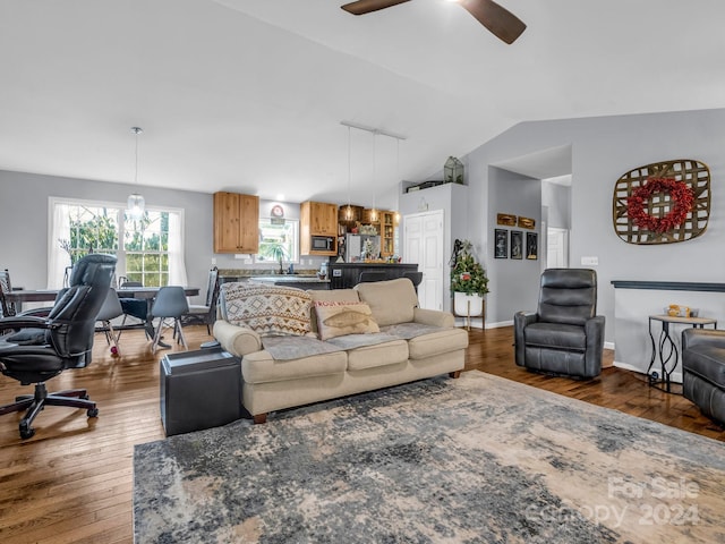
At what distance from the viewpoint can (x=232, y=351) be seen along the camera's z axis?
252 centimetres

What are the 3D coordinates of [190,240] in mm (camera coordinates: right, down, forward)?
(-3058, -555, 6547)

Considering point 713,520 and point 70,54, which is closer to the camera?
point 713,520

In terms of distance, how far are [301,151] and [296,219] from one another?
2.17m

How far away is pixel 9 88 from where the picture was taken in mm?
3531

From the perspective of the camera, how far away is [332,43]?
11.9ft

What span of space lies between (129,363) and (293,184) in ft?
13.1

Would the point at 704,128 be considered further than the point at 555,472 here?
Yes

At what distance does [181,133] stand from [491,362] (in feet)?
15.4

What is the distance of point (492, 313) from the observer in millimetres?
6492

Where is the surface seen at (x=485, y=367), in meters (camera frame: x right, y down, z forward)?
(1.31, 1.02, 3.91)

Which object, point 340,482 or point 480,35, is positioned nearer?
point 340,482

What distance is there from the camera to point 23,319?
2.38 metres

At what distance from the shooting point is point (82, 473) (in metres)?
1.90

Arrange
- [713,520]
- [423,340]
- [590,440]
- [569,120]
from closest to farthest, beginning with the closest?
[713,520]
[590,440]
[423,340]
[569,120]

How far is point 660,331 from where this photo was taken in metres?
3.63

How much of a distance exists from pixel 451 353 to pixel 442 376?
0.29m

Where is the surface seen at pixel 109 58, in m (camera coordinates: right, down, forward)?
(-2.32, -1.96, 3.37)

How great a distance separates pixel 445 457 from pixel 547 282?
283 centimetres

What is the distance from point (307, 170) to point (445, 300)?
3374mm

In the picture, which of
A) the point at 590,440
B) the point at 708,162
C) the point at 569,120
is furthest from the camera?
the point at 569,120

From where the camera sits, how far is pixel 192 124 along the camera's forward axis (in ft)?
14.9

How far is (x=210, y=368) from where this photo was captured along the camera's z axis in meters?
2.39
